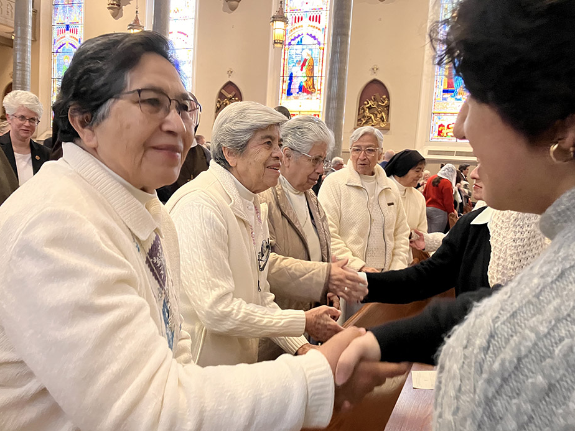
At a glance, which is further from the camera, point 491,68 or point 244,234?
point 244,234

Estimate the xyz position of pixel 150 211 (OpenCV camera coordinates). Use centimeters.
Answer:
(-37, -1, 132)

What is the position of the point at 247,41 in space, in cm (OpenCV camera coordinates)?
(-115, -505, 1414)

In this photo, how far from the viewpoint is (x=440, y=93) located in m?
12.7

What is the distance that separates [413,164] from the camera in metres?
4.55

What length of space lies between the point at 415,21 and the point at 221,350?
1263cm

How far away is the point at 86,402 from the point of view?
84 cm

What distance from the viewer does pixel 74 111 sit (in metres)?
1.15

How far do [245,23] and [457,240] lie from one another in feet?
43.7

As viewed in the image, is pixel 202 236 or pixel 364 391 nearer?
pixel 364 391

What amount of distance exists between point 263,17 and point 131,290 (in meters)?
14.2

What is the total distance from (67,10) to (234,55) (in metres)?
5.66

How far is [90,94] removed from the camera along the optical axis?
1138 millimetres

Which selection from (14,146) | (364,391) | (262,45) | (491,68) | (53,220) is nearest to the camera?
(491,68)

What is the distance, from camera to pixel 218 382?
0.96 meters

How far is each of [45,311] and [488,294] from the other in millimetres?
1137

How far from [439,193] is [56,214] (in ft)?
18.1

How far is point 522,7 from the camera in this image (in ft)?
2.34

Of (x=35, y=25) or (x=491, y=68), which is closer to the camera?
(x=491, y=68)

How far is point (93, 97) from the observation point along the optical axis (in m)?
1.14

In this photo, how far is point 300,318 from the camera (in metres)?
1.98

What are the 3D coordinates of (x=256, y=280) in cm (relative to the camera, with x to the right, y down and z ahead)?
(-13, 28, 207)

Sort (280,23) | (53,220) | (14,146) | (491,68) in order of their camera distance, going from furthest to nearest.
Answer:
(280,23)
(14,146)
(53,220)
(491,68)
